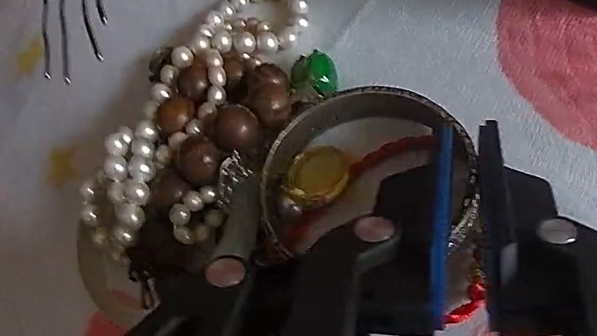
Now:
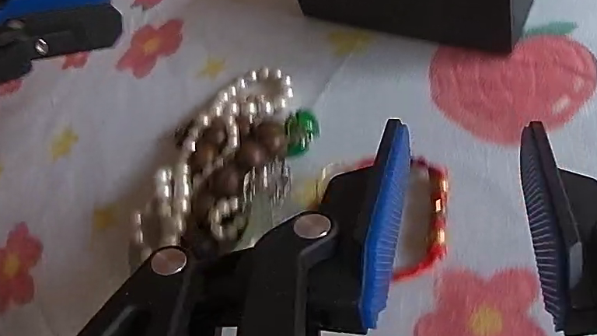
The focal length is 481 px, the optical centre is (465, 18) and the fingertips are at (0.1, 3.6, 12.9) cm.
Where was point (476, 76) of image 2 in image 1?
[560, 35]
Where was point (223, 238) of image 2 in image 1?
[190, 241]
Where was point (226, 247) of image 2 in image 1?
[200, 250]
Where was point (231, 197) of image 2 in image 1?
[203, 188]
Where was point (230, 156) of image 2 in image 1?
[209, 121]
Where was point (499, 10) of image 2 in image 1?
out of view
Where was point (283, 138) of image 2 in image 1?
[285, 98]
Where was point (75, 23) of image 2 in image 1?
out of view
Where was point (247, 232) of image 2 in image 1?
[228, 231]
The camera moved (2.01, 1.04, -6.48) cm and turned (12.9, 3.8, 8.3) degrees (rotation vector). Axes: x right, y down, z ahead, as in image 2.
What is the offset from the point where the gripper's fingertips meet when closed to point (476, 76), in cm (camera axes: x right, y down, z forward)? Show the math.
Match in image 1: (560, 35)
Lens distortion: small
With the camera's turn undone = (560, 35) rotated by (-12.9, -3.8, -8.3) degrees = (539, 133)
Shift in x = 539 - 476 = 63 px
Pixels from centre = 539 - 465 = 74 px
Depth = (focal length · move right - pixels from centre · move ahead) / shift = (481 · 2.01 - 74 · (-6.48)) / 63 = (966.81 - (-479.52)) / 63 = 1446.33 / 63 = 23.0 cm
Right of the camera = (x - centre x) · depth / focal length = (476 - 465) · 23.0 / 481 = 0.5 cm
Down from the camera = (y - centre y) · depth / focal length = (76 - 18) · 23.0 / 481 = 2.8 cm
From the fingertips = (right, down, depth) - fingertips = (0.5, 2.8, 23.0) - (0.1, 3.6, 12.9) = (0.4, -0.8, 10.1) cm
Between the fingers? no
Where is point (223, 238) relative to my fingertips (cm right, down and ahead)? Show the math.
Match in image 1: (190, 241)
Lens distortion: large, but it has little effect on this depth
With the camera's turn undone = (190, 241) rotated by (-12.9, -3.8, -8.3) degrees = (148, 456)
Shift in y = 456 - 238 = 218 px
Pixels from centre = 456 - 18 = 438 px
Depth = (focal length · move down - pixels from centre · move ahead) / shift = (481 · 1.04 - 438 · (-6.48)) / 218 = (500.24 - (-2838.24)) / 218 = 3338.48 / 218 = 15.3 cm
Right of the camera ≈ -9.3 cm
Down from the camera ≈ 8.4 cm
From the fingertips = (right, down, depth) - fingertips = (-9.3, 8.4, 15.3) - (0.1, 3.6, 12.9) = (-9.4, 4.8, 2.4) cm
Between the fingers? no
